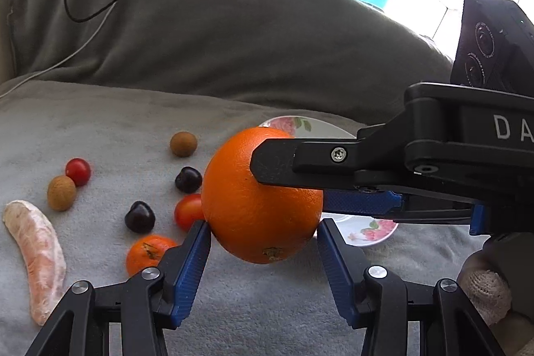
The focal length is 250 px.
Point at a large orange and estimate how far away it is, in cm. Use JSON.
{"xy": [261, 224], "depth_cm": 10.1}
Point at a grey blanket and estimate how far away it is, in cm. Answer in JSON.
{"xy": [263, 340], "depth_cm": 14.0}
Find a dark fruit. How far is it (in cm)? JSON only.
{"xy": [141, 218], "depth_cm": 17.0}
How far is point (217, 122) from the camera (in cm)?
29.9
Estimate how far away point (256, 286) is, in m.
0.172
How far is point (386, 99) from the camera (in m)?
0.426
